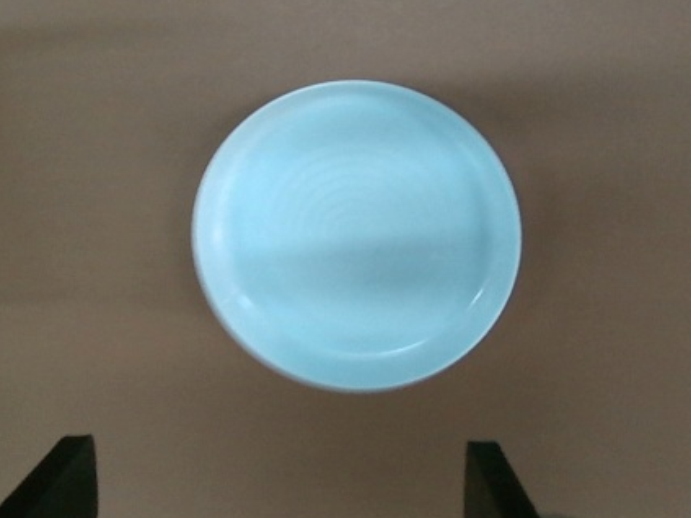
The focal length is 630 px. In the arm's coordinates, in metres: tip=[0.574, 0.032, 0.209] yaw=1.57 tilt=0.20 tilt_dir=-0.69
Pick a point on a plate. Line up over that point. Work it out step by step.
Plate: at (354, 237)
Going straight down, the gripper lands at: (352, 234)
Offset right in the image ≈ 0.001 m
Offset up in the image ≈ -0.002 m
Image right, in the arm's axes = (cos(yaw), sin(yaw)) = (cos(1.57), sin(1.57)) = (0.001, 1.000)
Image up, in the arm's axes = (-sin(yaw), cos(yaw)) = (-1.000, 0.001)
Move = offset right · image right + offset up · image up = 0.001 · (0.001, 1.000) + (-0.002) · (-1.000, 0.001) = (0.002, 0.001) m
New position = tip + move = (0.574, 0.032) + (0.002, 0.001) = (0.576, 0.033) m
Length of the move = √(0.002² + 0.001²) = 0.002 m
Already lined up (within 0.02 m)? 0.002 < 0.02, so yes
